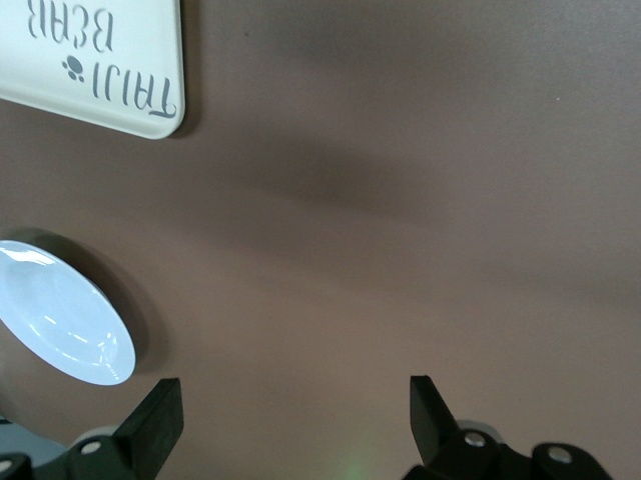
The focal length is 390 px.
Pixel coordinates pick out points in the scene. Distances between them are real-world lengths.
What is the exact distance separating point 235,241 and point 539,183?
24.5 centimetres

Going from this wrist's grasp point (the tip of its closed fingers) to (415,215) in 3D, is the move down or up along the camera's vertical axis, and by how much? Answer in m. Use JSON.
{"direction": "up", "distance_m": 0.079}

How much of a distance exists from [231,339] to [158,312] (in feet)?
0.312

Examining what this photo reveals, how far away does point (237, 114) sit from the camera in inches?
11.43

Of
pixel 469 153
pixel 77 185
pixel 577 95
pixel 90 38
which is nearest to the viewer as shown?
pixel 577 95

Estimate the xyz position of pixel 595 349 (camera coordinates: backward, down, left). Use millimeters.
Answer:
(-292, 82, -208)

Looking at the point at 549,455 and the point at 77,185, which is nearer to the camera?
the point at 549,455

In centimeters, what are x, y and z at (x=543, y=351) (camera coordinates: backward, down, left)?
(-30.8, 8.8, -17.7)

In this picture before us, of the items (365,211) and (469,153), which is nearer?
(469,153)

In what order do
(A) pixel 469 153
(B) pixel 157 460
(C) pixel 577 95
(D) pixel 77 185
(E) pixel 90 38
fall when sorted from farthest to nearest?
(D) pixel 77 185 > (E) pixel 90 38 > (A) pixel 469 153 > (C) pixel 577 95 > (B) pixel 157 460

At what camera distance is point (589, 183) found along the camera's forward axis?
0.779 ft

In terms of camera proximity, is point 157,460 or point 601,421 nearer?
point 157,460

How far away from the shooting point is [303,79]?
262 mm

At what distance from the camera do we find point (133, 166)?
13.70 inches

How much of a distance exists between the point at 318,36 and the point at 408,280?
0.191 metres

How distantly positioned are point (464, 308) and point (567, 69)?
0.181m

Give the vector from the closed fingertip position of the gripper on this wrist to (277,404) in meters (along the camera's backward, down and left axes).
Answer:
(-0.298, 0.135, 0.043)

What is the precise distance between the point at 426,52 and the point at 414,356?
0.253m

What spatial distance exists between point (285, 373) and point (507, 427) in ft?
0.741

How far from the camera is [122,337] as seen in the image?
1.450 ft

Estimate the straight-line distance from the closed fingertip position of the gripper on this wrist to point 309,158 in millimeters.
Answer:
175

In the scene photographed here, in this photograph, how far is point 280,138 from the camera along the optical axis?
0.949ft

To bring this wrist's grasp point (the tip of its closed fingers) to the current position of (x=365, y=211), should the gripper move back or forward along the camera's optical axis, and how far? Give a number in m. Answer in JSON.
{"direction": "forward", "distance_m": 0.133}

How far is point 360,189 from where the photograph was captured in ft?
0.949

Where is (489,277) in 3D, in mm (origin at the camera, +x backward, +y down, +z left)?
(-291, 27, -125)

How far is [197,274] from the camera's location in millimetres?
392

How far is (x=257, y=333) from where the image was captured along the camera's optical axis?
0.408 metres
